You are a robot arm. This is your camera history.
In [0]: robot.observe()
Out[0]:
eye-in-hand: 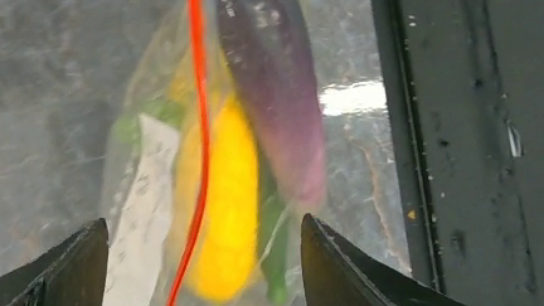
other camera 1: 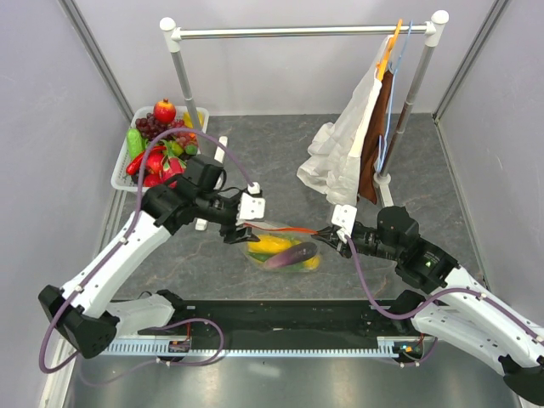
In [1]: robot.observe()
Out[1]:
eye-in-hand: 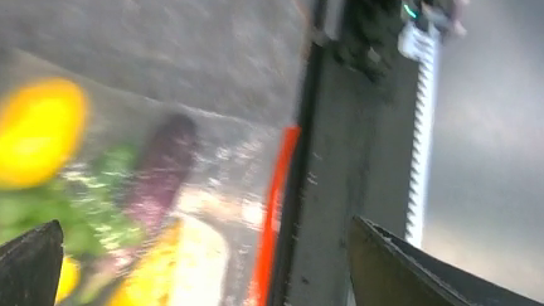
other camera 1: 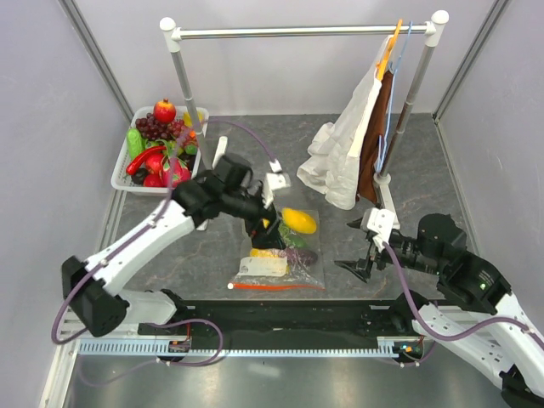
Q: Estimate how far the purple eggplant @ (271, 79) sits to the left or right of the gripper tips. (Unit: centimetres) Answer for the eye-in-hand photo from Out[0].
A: right by 3.5 centimeters
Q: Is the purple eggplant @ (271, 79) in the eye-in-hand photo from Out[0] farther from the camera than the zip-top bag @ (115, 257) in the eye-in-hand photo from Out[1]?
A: no
